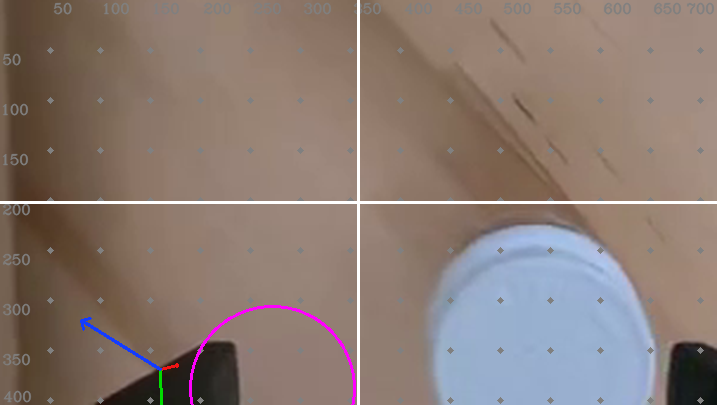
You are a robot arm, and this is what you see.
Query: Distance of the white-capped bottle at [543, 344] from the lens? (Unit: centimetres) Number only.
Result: 14.5
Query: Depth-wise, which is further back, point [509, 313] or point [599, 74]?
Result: point [599, 74]
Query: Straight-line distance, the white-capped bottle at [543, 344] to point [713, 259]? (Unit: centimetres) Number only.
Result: 10.8
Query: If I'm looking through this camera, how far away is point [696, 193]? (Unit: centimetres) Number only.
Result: 22.5
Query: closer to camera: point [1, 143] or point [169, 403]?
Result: point [169, 403]
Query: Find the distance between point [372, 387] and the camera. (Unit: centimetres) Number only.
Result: 24.7
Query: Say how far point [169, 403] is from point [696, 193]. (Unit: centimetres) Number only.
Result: 18.9
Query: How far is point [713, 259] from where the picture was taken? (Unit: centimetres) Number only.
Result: 22.5
